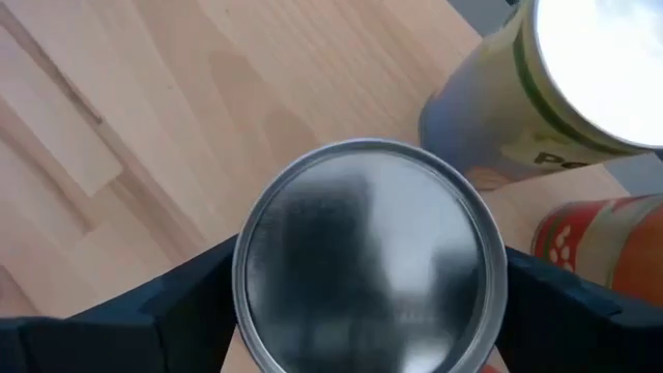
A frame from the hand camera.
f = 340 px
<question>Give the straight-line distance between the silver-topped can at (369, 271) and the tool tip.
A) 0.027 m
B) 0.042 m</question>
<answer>A)</answer>
